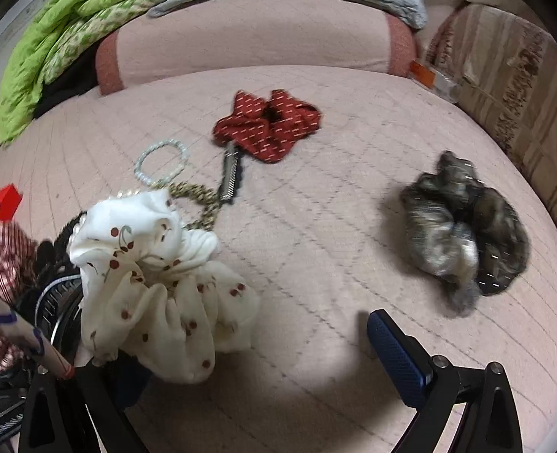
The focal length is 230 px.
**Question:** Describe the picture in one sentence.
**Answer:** A gripper reaches over a pale quilted surface with scrunchies, a beaded bracelet and other small accessories on it.

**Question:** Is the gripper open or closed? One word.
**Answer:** Open

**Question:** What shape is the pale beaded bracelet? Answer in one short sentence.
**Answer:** It is a round loop.

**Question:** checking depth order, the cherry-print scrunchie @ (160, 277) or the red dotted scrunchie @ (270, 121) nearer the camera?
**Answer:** cherry-print scrunchie

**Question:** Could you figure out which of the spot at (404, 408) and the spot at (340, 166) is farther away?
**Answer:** spot at (340, 166)

